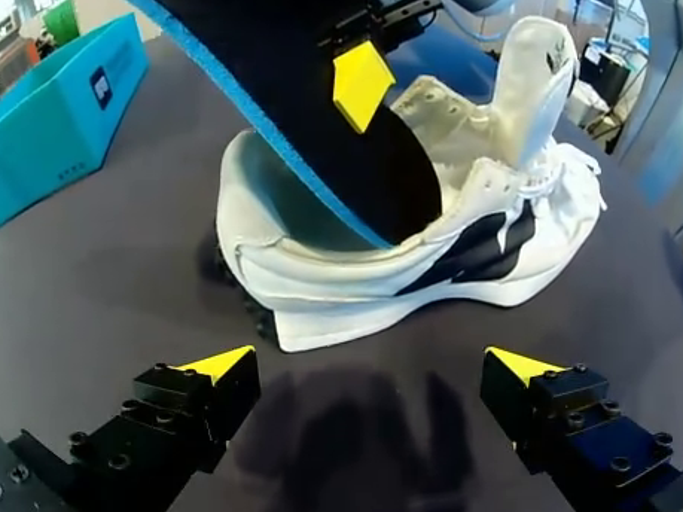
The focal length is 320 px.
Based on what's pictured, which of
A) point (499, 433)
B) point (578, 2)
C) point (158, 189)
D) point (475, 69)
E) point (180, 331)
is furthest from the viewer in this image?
point (578, 2)

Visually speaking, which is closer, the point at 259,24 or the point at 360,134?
the point at 259,24

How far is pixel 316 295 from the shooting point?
0.145 metres

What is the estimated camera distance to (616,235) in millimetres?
228

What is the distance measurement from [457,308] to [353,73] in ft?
0.529

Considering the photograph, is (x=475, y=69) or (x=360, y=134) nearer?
(x=360, y=134)

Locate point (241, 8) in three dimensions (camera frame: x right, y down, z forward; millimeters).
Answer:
(-38, -84, 80)

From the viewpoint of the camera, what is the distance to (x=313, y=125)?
9.8 centimetres

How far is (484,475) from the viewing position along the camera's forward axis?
14.2 centimetres

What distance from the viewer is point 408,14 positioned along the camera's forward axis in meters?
0.148

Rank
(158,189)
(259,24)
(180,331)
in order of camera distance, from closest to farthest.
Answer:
(259,24)
(180,331)
(158,189)

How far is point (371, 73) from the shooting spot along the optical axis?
0.405 feet

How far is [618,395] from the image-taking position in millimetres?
151

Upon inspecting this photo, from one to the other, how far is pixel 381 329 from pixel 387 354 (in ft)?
0.055

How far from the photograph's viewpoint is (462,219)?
126 millimetres

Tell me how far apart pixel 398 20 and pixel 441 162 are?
0.317 ft

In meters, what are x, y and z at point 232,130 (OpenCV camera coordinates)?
(-0.126, -0.139, 0.321)

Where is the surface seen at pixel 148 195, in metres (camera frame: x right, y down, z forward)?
(-0.197, -0.056, 0.270)

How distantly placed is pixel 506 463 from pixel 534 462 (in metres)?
0.121

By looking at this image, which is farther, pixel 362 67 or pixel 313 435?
pixel 313 435

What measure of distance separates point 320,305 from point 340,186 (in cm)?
7.3

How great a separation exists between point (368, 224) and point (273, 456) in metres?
0.147

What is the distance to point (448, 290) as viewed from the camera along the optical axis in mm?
188
